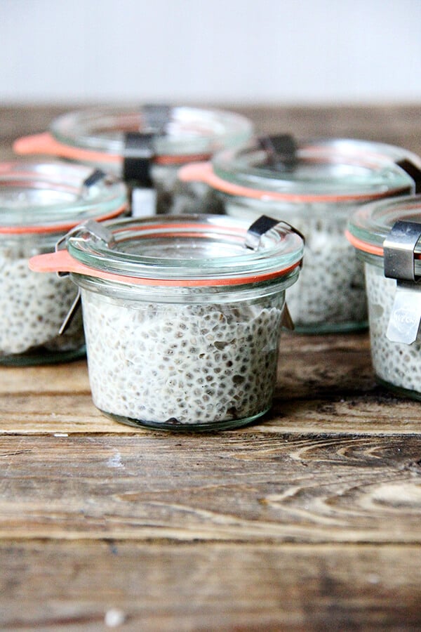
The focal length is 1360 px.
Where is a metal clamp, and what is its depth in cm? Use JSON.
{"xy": [90, 231], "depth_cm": 40.3}
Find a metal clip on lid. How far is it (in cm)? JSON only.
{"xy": [255, 243], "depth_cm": 40.7}
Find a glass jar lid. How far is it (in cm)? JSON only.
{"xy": [179, 251], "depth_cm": 41.2}
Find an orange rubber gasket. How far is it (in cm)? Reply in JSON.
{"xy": [81, 269], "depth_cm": 38.3}
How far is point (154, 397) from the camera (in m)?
0.383
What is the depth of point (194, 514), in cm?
35.2
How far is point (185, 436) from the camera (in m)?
0.392
